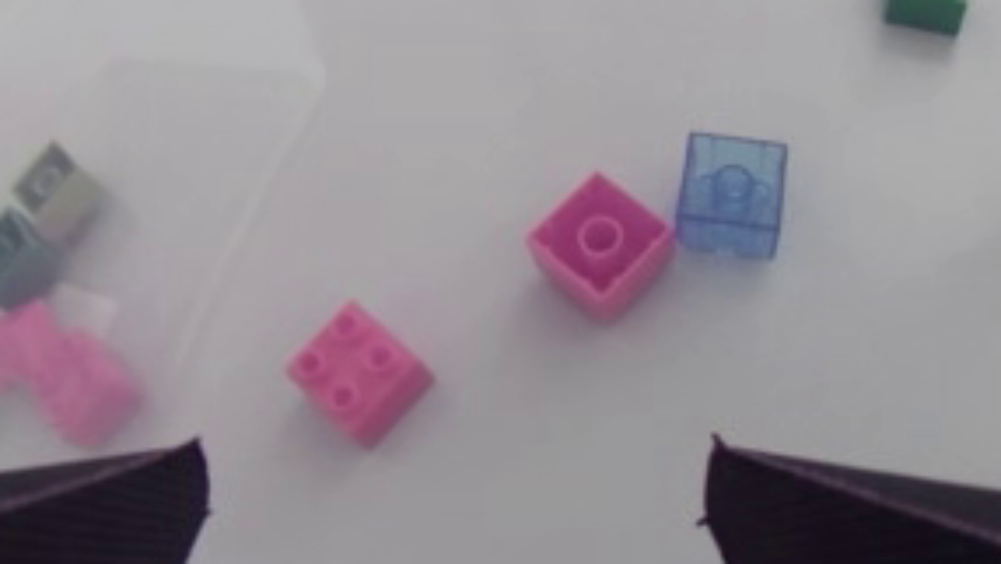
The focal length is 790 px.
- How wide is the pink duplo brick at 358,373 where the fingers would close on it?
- approx. 35 mm
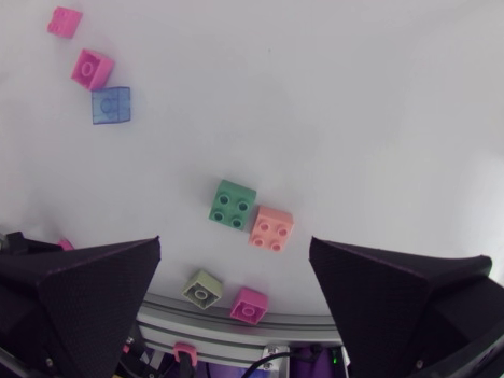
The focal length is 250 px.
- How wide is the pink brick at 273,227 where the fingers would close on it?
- approx. 31 mm
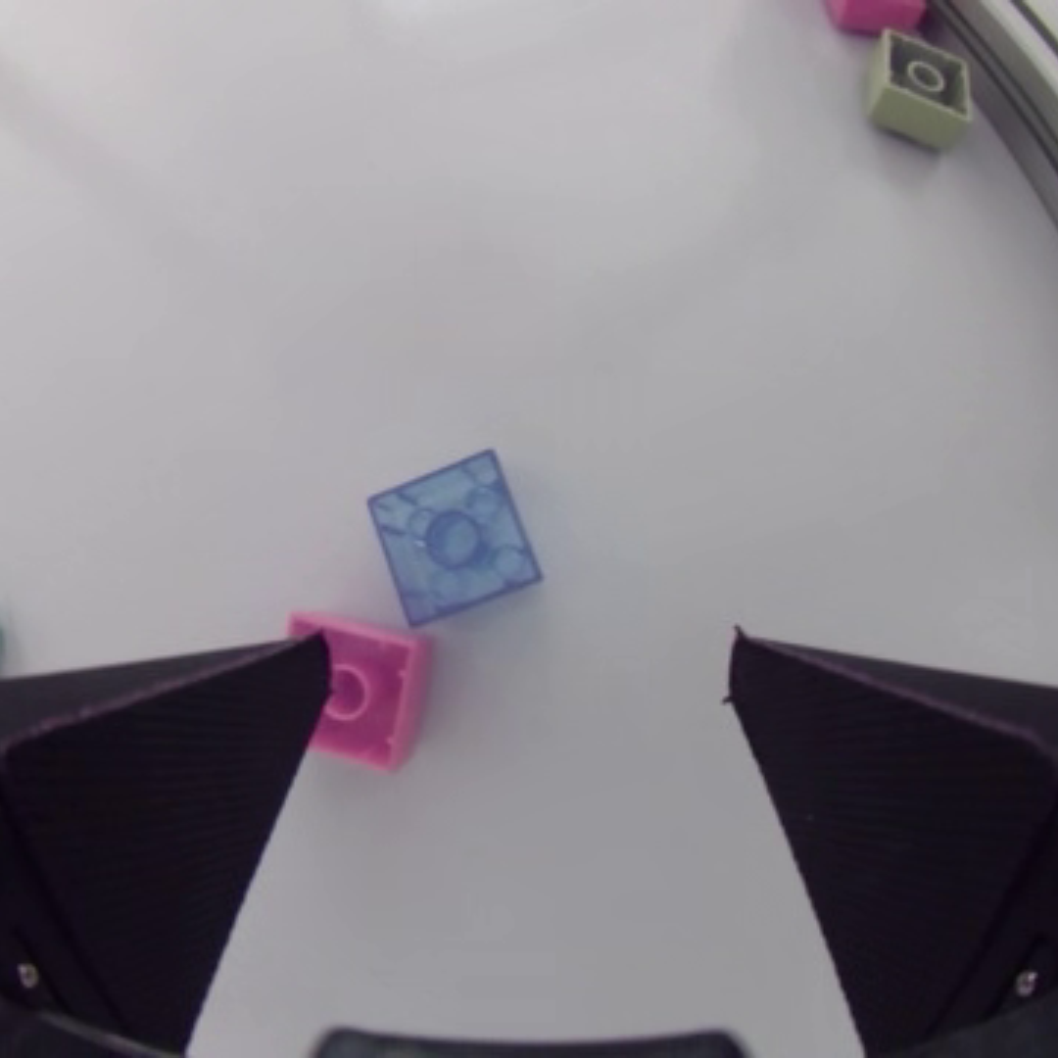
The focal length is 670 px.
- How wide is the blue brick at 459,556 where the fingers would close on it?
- approx. 30 mm
